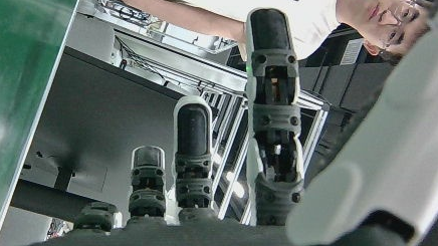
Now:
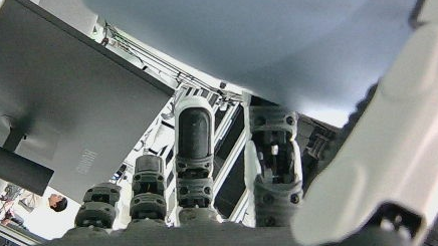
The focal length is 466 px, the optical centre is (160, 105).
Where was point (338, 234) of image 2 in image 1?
on the gripper
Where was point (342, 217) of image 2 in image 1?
on the gripper
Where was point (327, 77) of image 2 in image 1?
out of view
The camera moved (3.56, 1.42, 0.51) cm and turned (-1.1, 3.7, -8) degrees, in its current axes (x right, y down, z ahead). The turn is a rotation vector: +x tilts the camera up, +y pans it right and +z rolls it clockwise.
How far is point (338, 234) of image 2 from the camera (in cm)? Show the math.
Match in image 1: it moves with the camera, so can't triangulate
Depth ≈ 7.1 cm
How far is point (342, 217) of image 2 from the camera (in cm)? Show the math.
Match in image 1: it moves with the camera, so can't triangulate
Depth ≈ 7.1 cm
